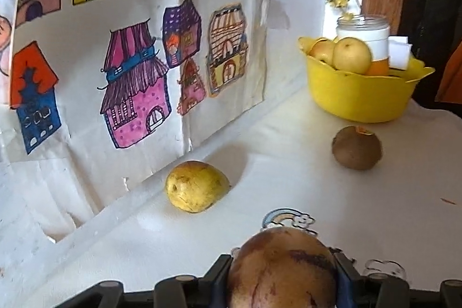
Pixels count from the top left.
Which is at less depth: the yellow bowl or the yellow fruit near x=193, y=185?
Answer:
The yellow fruit
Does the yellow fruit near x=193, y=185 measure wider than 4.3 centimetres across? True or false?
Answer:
True
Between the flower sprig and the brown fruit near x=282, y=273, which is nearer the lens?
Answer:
The brown fruit
